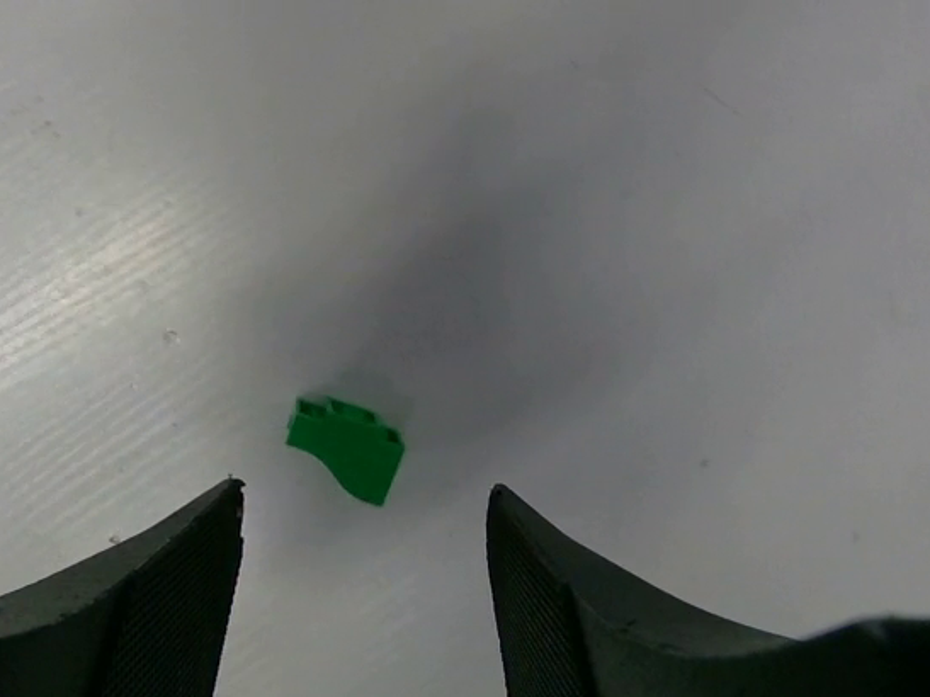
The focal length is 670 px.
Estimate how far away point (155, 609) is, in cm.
9.4
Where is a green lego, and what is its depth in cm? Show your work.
Location: (344, 434)
Opposite edges: (296, 401), (393, 477)
Apparent span = √((393 − 296)² + (477 − 401)²) = 123 px
Real span ≈ 3.4 cm
Depth = focal length × real span ÷ apparent span = 670 × 3.4 ÷ 123 = 18.5 cm
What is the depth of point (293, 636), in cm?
21.2
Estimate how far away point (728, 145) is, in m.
0.185
